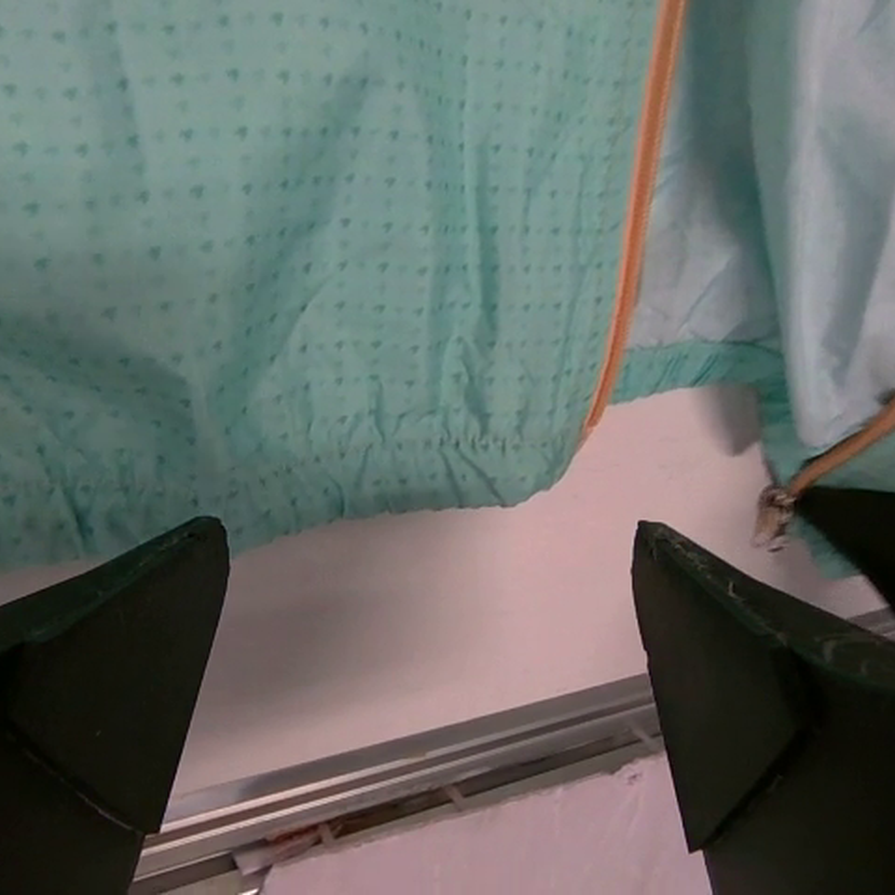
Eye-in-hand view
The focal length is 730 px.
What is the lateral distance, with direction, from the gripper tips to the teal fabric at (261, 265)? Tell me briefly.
Just about 0.035 m left.
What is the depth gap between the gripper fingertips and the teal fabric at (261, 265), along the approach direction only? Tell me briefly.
Around 0.046 m to go.
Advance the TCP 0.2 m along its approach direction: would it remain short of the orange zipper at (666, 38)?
No
